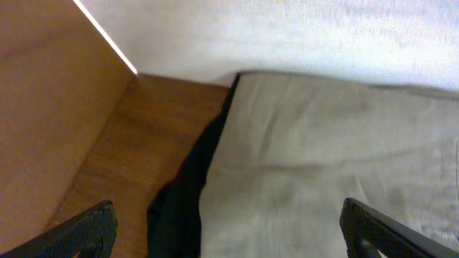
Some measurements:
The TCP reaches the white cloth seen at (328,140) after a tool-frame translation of 86 mm to the right, 25 mm down and 106 mm forward.
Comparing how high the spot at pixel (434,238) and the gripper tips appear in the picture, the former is lower.
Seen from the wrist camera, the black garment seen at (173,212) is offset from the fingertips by 54 mm to the left.
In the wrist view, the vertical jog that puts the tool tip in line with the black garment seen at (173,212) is 95 mm down.
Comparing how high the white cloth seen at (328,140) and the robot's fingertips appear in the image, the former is higher.
